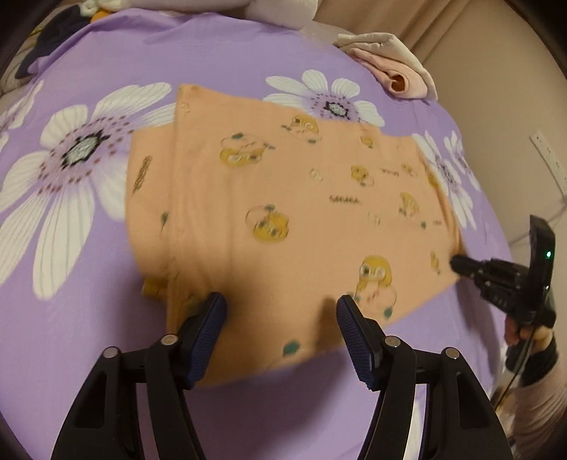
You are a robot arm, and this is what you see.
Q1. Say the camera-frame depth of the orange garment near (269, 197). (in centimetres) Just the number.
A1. 15.3

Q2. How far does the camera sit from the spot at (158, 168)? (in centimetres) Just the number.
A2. 12.6

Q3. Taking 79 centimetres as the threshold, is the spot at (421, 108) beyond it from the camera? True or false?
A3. false

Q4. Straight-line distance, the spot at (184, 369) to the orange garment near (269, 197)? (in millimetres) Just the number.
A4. 122

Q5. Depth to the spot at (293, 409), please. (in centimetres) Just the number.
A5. 9.7

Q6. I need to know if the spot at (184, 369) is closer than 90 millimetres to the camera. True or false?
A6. true

